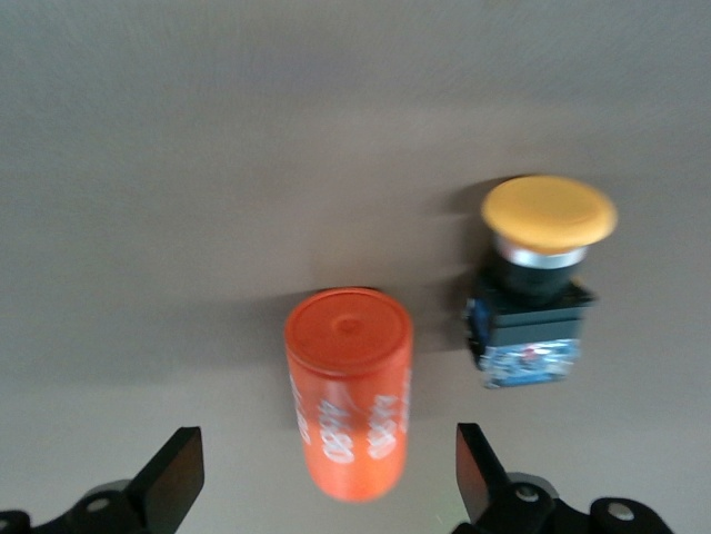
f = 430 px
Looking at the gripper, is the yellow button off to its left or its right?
right
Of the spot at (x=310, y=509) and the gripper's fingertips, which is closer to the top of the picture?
the gripper's fingertips
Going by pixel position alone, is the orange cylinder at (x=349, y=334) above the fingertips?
yes
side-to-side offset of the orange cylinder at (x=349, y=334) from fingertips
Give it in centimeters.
0.7 cm right
